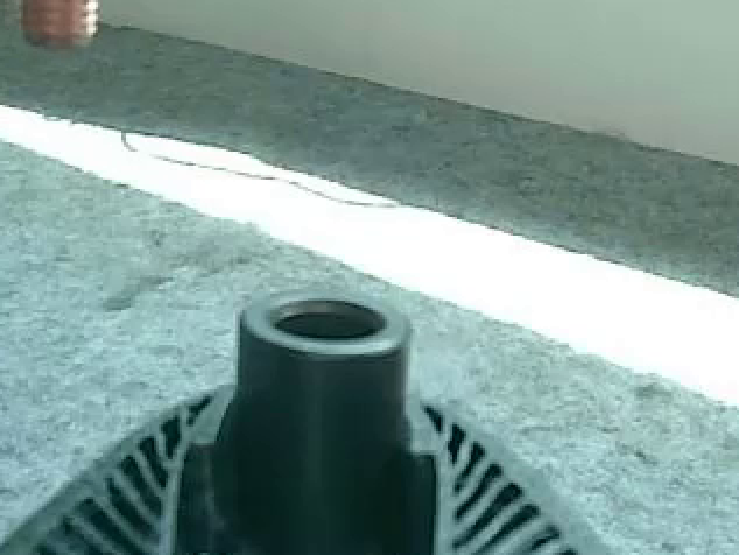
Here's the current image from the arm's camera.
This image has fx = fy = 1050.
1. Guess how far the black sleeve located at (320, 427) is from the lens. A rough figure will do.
I'd estimate 11 cm.
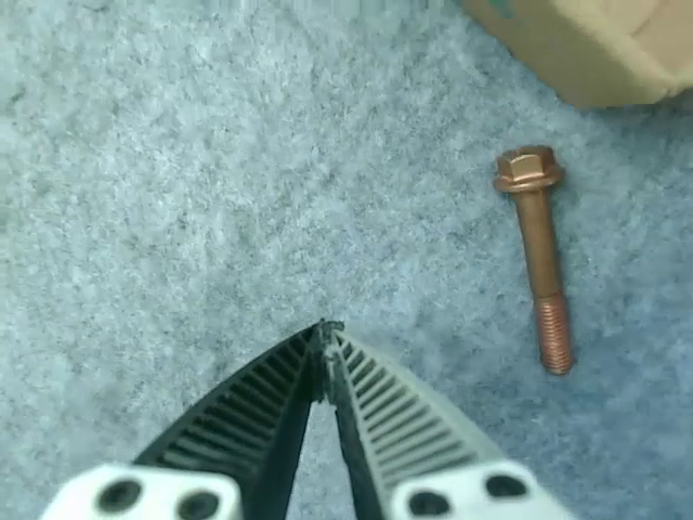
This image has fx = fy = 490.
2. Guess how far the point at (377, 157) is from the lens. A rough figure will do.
I'd estimate 16 cm.
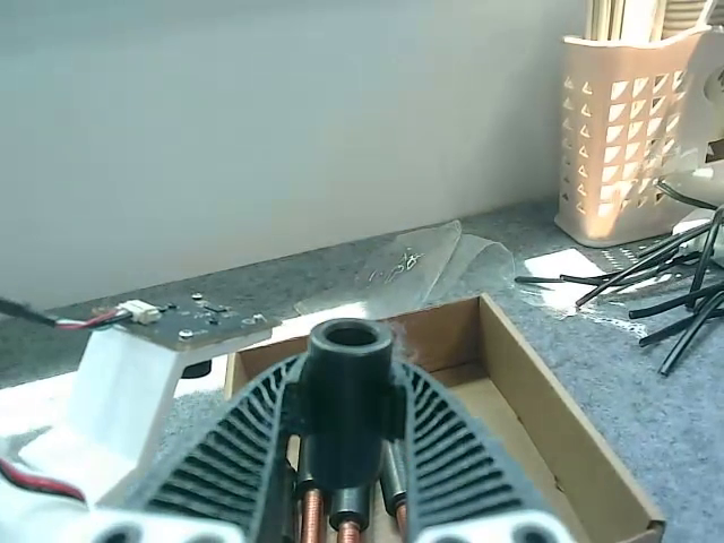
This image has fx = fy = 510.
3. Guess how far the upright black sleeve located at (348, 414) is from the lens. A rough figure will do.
I'd estimate 11 cm.
